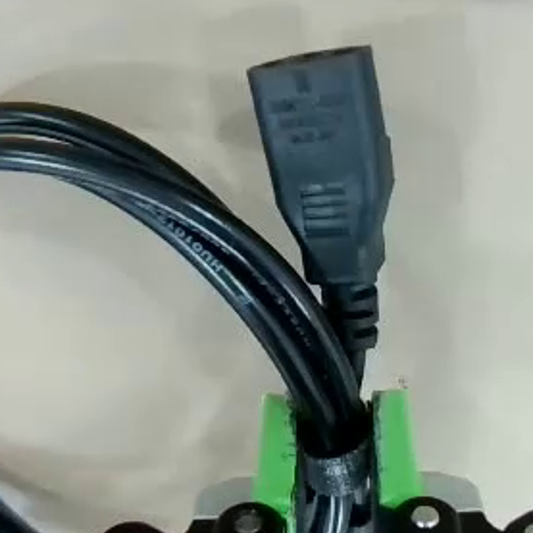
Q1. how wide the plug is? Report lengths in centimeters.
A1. I'd say 1.8 cm.

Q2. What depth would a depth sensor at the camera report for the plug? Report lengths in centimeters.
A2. It's roughly 12.1 cm from the lens.

